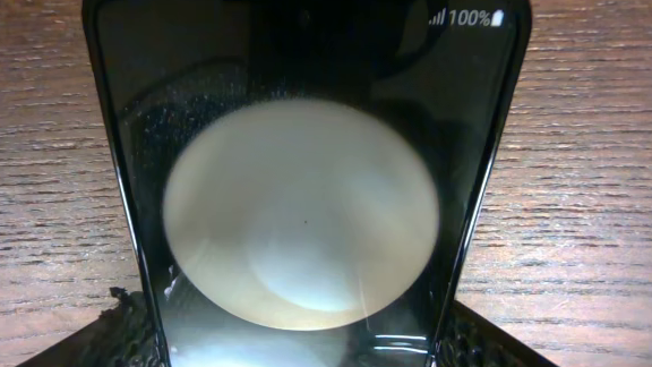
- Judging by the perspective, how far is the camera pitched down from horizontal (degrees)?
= 64
